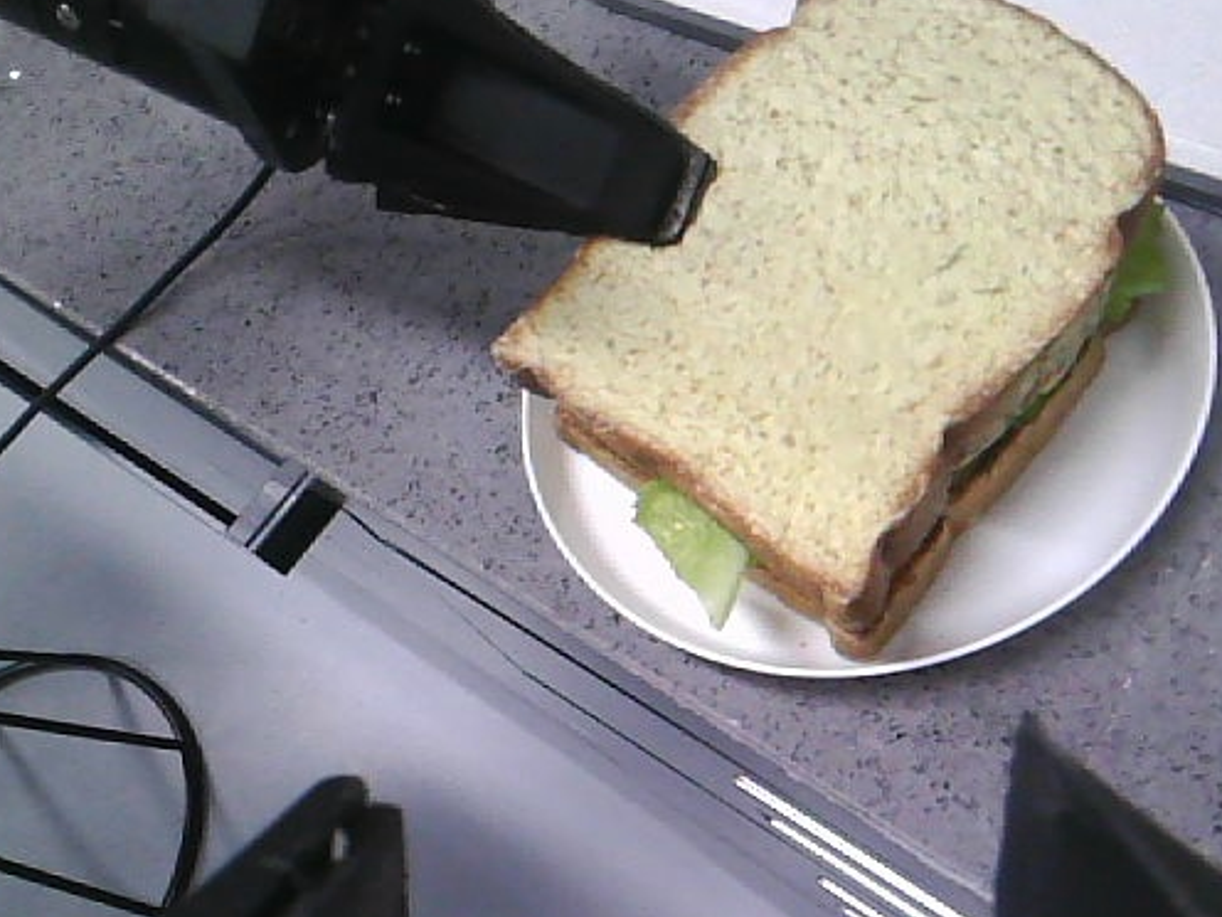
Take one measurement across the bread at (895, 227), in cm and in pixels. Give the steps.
True size ~ 13.8 cm
Edge pixels: (690, 492), (1051, 26)
Size in the image = sqrt((1051 - 690)**2 + (492 - 26)**2) = 589 px
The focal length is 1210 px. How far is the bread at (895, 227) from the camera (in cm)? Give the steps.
Depth = focal length * true size / size in the image = 1210 * 13.8 / 589 = 28.3 cm
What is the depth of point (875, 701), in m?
0.30
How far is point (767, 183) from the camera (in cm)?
29.6
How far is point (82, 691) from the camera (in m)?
1.53
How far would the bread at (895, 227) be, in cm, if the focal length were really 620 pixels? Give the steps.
Depth = focal length * true size / size in the image = 620 * 13.8 / 589 = 14.5 cm
